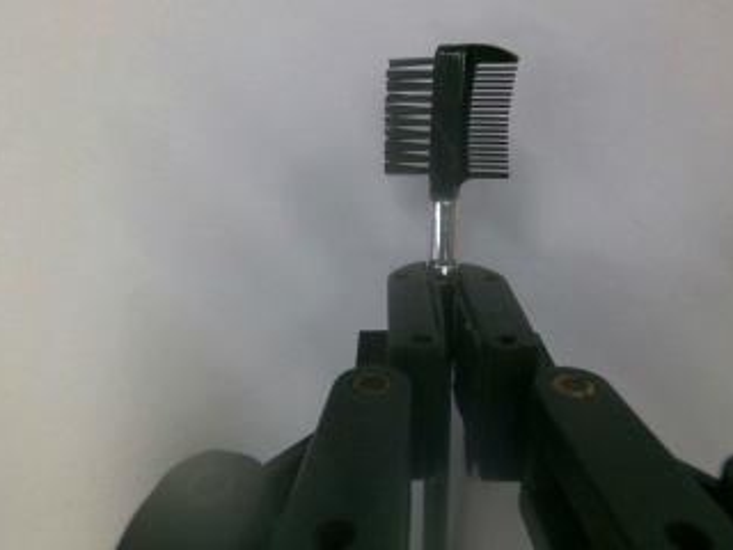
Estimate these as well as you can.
closer to viewer the slim brow brush at (452, 118) vs pixel (49, 438): The slim brow brush at (452, 118)
larger camera distance pixel (131, 269) or pixel (644, 365): Pixel (131, 269)
pixel (541, 321) z-depth: 118 mm
viewer distance to pixel (544, 283): 117 mm
pixel (150, 40) depth from viewpoint: 135 mm
real distance the slim brow brush at (452, 118) to pixel (544, 283): 55 mm
measured distance pixel (49, 438) to pixel (131, 269): 58 mm
